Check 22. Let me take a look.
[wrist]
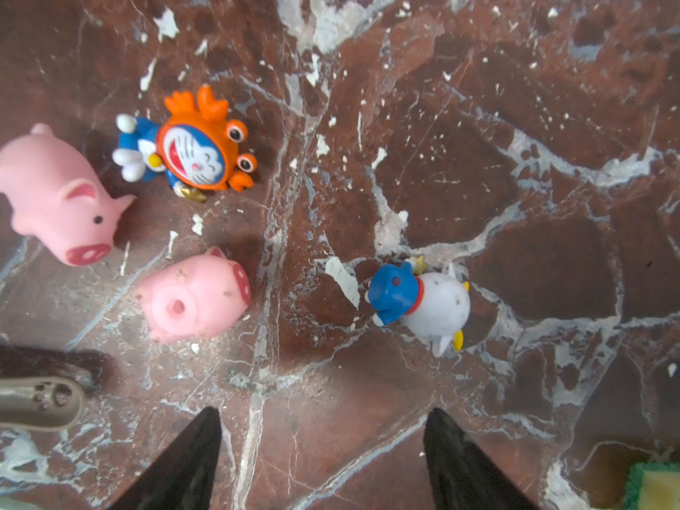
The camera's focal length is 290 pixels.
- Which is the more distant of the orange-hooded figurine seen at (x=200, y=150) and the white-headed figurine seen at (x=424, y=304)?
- The white-headed figurine
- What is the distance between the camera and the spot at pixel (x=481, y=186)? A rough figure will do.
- Approximately 153 mm
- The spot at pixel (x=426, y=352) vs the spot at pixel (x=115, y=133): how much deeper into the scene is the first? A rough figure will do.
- Approximately 35 mm
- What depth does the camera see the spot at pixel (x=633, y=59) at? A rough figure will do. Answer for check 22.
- Approximately 161 mm
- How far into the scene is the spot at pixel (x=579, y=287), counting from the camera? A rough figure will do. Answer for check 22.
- Approximately 168 mm
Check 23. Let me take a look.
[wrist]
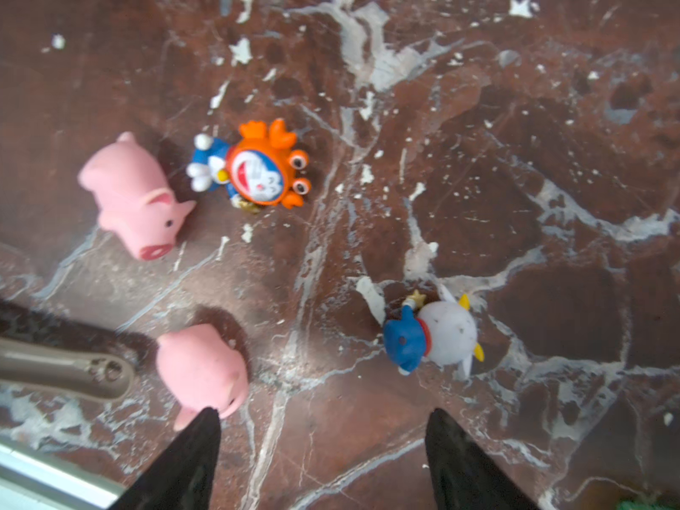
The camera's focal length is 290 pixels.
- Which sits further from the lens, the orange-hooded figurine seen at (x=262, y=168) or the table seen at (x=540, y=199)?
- The table
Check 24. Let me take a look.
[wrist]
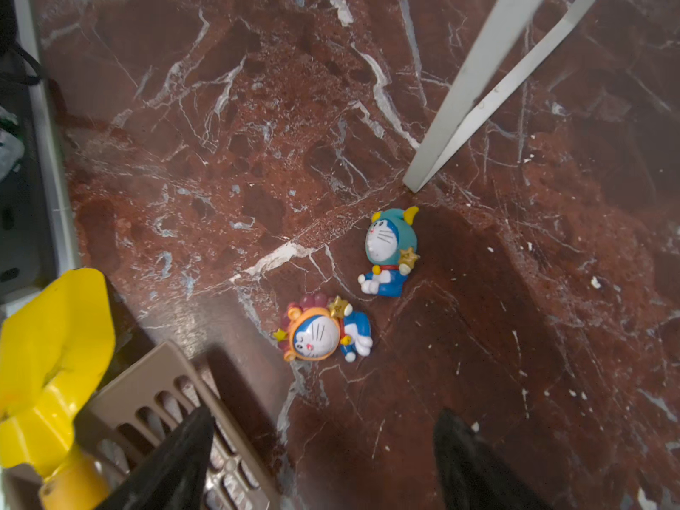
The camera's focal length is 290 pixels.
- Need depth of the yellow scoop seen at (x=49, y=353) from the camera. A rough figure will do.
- Approximately 124 mm
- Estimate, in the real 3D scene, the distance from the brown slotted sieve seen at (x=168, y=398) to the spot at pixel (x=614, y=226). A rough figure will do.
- Approximately 290 mm
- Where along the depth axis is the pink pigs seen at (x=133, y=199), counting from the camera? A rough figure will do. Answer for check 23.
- Approximately 109 mm
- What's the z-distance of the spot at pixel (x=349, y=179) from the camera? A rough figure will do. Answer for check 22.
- Approximately 140 mm
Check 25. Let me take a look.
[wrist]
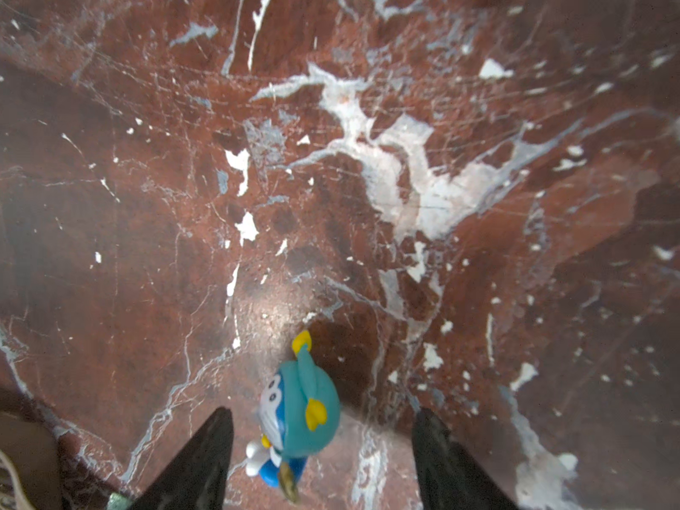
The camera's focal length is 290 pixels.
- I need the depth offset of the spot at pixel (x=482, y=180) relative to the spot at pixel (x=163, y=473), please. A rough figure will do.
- Approximately 30 mm
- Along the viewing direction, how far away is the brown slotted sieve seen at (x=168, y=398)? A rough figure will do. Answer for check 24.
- Approximately 144 mm
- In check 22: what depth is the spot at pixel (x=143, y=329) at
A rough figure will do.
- Approximately 128 mm
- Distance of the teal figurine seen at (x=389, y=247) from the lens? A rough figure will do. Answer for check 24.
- Approximately 158 mm
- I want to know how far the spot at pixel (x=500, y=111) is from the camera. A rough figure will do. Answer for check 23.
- Approximately 158 mm
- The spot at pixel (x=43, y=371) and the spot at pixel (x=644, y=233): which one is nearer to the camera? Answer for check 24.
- The spot at pixel (x=43, y=371)
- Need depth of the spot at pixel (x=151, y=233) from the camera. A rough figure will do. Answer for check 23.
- Approximately 114 mm
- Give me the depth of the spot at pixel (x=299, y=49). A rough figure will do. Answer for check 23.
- Approximately 140 mm
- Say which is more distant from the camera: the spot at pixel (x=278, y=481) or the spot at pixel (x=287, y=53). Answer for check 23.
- The spot at pixel (x=278, y=481)
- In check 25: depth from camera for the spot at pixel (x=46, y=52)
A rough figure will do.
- Approximately 123 mm
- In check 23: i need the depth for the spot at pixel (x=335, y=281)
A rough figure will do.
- Approximately 154 mm
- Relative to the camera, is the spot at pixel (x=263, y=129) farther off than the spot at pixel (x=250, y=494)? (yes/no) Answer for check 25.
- No
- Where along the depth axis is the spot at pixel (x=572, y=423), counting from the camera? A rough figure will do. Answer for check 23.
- Approximately 184 mm
